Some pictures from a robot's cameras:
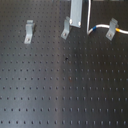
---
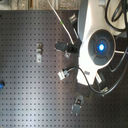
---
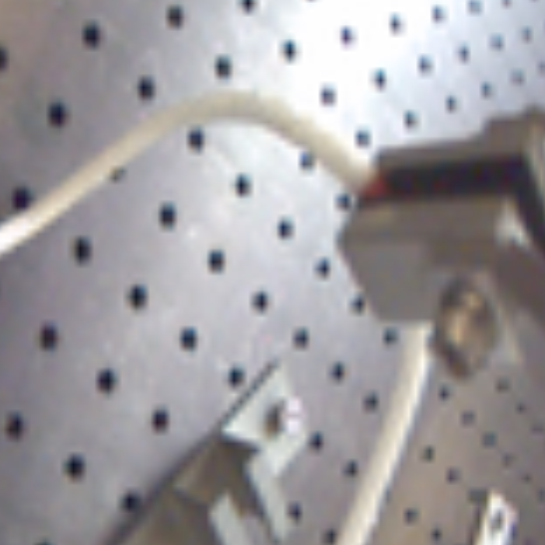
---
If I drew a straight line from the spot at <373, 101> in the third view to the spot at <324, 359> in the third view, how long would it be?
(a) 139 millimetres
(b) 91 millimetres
(b)

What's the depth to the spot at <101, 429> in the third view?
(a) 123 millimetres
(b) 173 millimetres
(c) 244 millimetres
(c)

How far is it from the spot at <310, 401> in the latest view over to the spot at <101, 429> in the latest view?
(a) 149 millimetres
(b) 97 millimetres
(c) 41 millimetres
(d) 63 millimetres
(b)

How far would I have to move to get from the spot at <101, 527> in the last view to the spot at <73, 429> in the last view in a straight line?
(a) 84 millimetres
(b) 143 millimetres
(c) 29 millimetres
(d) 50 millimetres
(c)

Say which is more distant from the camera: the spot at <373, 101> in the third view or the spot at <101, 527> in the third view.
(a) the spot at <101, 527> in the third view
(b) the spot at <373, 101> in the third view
(b)

